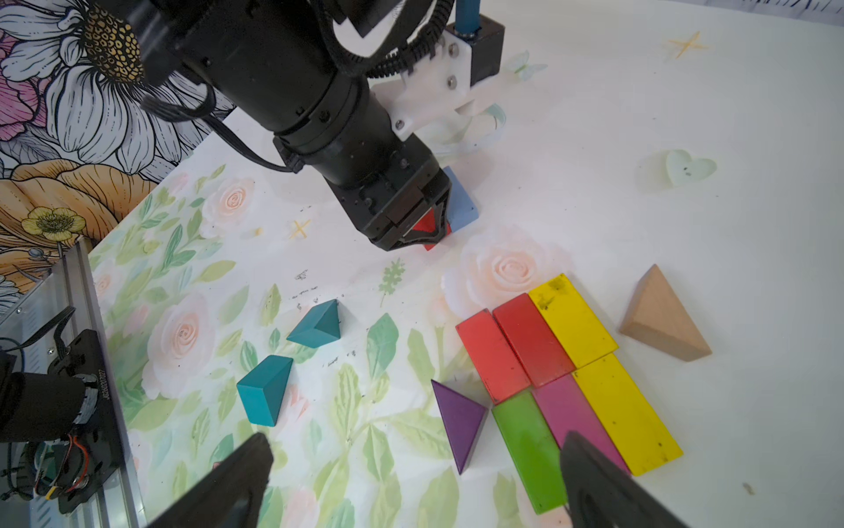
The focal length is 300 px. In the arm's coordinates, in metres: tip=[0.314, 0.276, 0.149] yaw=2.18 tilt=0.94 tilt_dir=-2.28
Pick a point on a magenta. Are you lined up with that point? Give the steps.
Magenta: at (571, 411)
Where the gripper would land if it went straight down: (469, 434)
Offset right in the picture ≈ 0.064 m
Offset up in the picture ≈ 0.014 m
Picture right, in the arm's axes = (cos(yaw), sin(yaw)) = (cos(2.18), sin(2.18)) = (-0.572, 0.820)
Picture up, in the arm's axes = (-sin(yaw), cos(yaw)) = (-0.820, -0.572)
Move = offset right × picture right + offset up × picture up = 0.064 × (-0.572, 0.820) + 0.014 × (-0.820, -0.572) = (-0.048, 0.044) m
Goal = tip + move = (0.314, 0.276) + (-0.048, 0.044) = (0.266, 0.320) m
Distance to move = √((-0.048)² + 0.044²) = 0.065 m
Lined up (within 0.02 m)? 0.065 ≥ 0.02, so no
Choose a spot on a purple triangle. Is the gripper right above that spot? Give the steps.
Purple triangle: at (459, 421)
Where the gripper would land if it went straight down: (469, 434)
Offset right in the picture ≈ -0.006 m
Offset up in the picture ≈ 0.008 m
Picture right, in the arm's axes = (cos(yaw), sin(yaw)) = (cos(2.18), sin(2.18)) = (-0.572, 0.820)
Picture up, in the arm's axes = (-sin(yaw), cos(yaw)) = (-0.820, -0.572)
Move = offset right × picture right + offset up × picture up = -0.006 × (-0.572, 0.820) + 0.008 × (-0.820, -0.572) = (-0.003, -0.009) m
Goal = tip + move = (0.314, 0.276) + (-0.003, -0.009) = (0.311, 0.267) m
Distance to move = √((-0.003)² + (-0.009)²) = 0.009 m
Lined up (within 0.02 m)? 0.009 < 0.02, so yes
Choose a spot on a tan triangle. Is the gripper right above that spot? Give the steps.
Tan triangle: at (662, 317)
Where the gripper would land if it went straight down: (469, 434)
Offset right in the picture ≈ 0.123 m
Offset up in the picture ≈ 0.063 m
Picture right, in the arm's axes = (cos(yaw), sin(yaw)) = (cos(2.18), sin(2.18)) = (-0.572, 0.820)
Picture up, in the arm's axes = (-sin(yaw), cos(yaw)) = (-0.820, -0.572)
Move = offset right × picture right + offset up × picture up = 0.123 × (-0.572, 0.820) + 0.063 × (-0.820, -0.572) = (-0.122, 0.065) m
Goal = tip + move = (0.314, 0.276) + (-0.122, 0.065) = (0.192, 0.341) m
Distance to move = √((-0.122)² + 0.065²) = 0.138 m
Lined up (within 0.02 m)? 0.138 ≥ 0.02, so no
